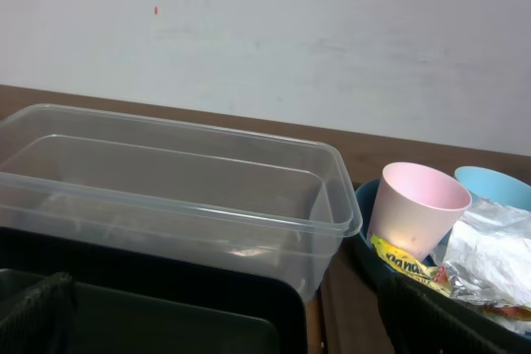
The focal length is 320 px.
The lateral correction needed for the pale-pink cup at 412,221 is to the right.
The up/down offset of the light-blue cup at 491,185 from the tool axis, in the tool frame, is 0.075 m down.
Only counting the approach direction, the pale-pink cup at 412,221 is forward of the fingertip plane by 0.156 m.
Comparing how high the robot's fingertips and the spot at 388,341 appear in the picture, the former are higher.
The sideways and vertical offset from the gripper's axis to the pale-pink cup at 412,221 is 0.155 m right and 0.080 m down.
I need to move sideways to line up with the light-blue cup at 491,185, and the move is 0.262 m right.
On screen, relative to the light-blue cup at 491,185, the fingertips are lower.
